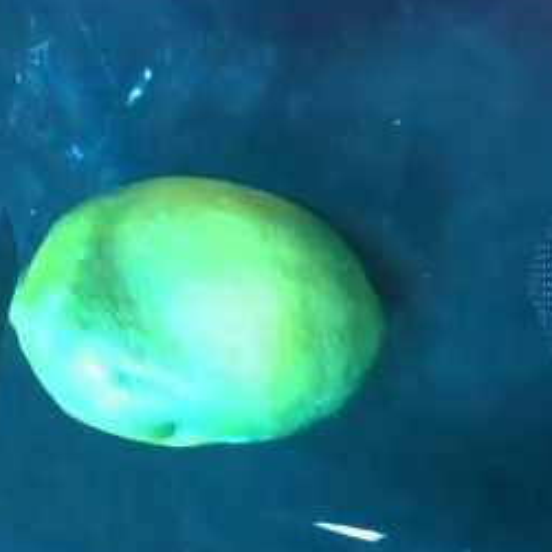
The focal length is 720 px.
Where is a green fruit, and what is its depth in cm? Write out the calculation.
Position in the image: (196, 322)
Endpoints: (195, 179), (195, 445)
Size in the image = 445 - 179 = 266 px
Physical size ≈ 5.7 cm
Distance = focal length * physical size / size in the image = 720 * 5.7 / 266 = 15.4 cm
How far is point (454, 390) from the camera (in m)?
0.197
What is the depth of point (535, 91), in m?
0.161
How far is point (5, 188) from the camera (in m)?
0.198
